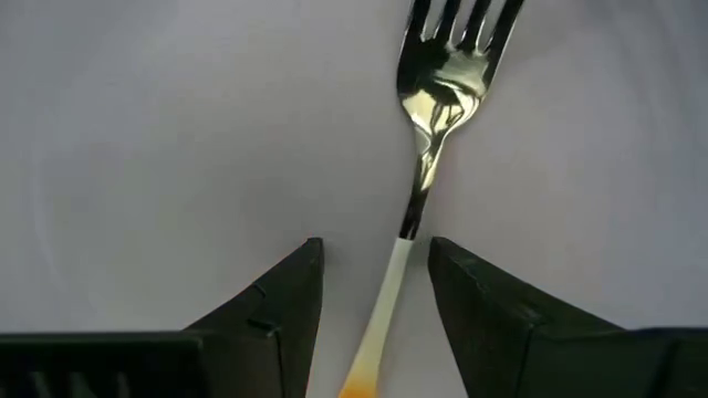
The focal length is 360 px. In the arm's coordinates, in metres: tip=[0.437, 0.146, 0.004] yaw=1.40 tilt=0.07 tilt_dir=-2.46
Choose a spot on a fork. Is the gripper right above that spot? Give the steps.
Fork: pixel (426, 156)
Where the gripper would land: (386, 243)
Error right in the picture ≈ 0.011 m
Error up in the picture ≈ 0.029 m
Picture right, in the arm's axes = (cos(yaw), sin(yaw)) = (cos(1.40), sin(1.40)) = (0.170, 0.985)
Picture up, in the arm's axes = (-sin(yaw), cos(yaw)) = (-0.985, 0.170)
Move = error right × picture right + error up × picture up = 0.011 × (0.170, 0.985) + 0.029 × (-0.985, 0.170) = (-0.027, 0.016) m
Goal = tip + move = (0.437, 0.146) + (-0.027, 0.016) = (0.410, 0.162) m
Length of the move = √((-0.027)² + 0.016²) = 0.031 m
Lined up (within 0.02 m)? 0.031 ≥ 0.02, so no
